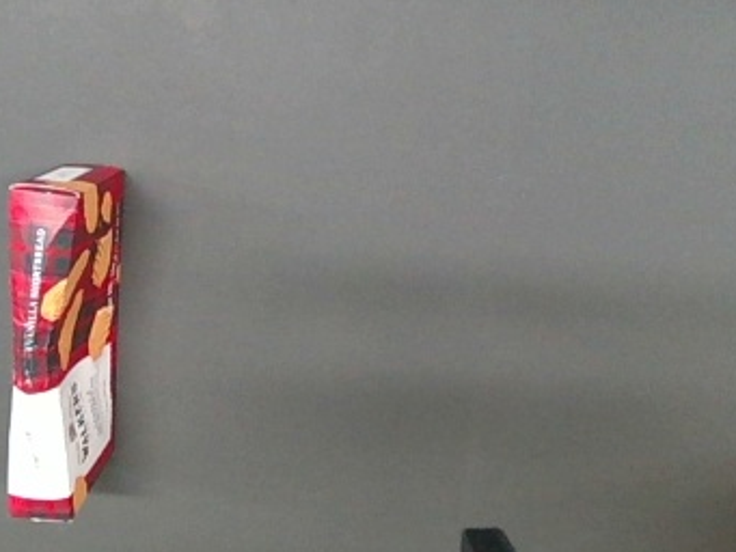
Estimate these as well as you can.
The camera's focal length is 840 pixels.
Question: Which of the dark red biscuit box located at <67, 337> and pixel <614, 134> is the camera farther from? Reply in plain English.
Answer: Of the dark red biscuit box located at <67, 337> and pixel <614, 134>, the one with the larger depth is pixel <614, 134>.

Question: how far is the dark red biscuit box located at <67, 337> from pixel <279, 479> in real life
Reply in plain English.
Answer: The Euclidean distance from pixel <279, 479> to the dark red biscuit box located at <67, 337> measures 20.0 cm.

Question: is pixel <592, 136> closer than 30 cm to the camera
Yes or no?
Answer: No

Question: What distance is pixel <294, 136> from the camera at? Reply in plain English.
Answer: In this image, the depth of pixel <294, 136> is roughly 52.2 cm.

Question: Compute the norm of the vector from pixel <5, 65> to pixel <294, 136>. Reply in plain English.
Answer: The distance separating pixel <5, 65> and pixel <294, 136> is roughly 18.4 cm.

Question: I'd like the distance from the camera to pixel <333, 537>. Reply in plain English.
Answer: From the viewpoint of this photo, pixel <333, 537> is 60.1 cm away.

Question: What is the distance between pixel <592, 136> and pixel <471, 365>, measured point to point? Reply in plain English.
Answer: The Euclidean distance from pixel <592, 136> to pixel <471, 365> measures 16.7 cm.

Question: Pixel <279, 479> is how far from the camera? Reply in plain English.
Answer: Measured from the camera, pixel <279, 479> is 58.5 cm away.

